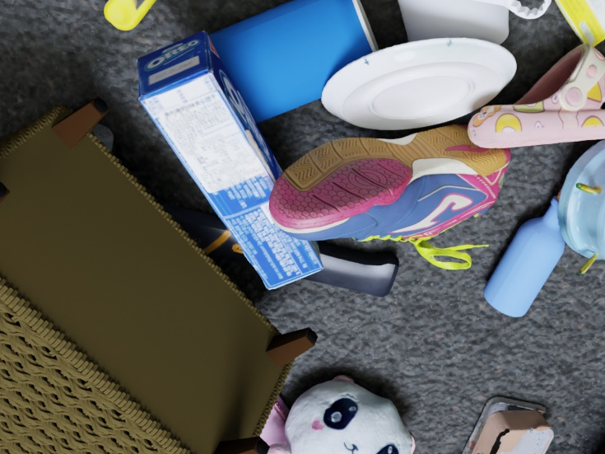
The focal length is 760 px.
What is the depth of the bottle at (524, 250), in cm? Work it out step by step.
Opposite edges: (557, 199), (492, 307)
Physical size parallel to the image plane: about 12.1 cm
Apparent size = sqrt((557 - 492)^2 + (307 - 199)^2) = 126 px
Distance from the camera = focal length * physical size / apparent size = 760 * 12.1 / 126 = 73.0 cm
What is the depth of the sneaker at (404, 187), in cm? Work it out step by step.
Opposite edges: (293, 163), (491, 205)
Physical size parallel to the image plane: about 16.6 cm
Apparent size = sqrt((491 - 293)^2 + (205 - 163)^2) = 202 px
Distance from the camera = focal length * physical size / apparent size = 760 * 16.6 / 202 = 62.5 cm
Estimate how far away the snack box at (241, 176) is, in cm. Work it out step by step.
Opposite edges: (163, 47), (293, 282)
Physical size parallel to the image plane: about 21.0 cm
Apparent size = sqrt((293 - 163)^2 + (282 - 47)^2) = 269 px
Distance from the camera = focal length * physical size / apparent size = 760 * 21.0 / 269 = 59.3 cm
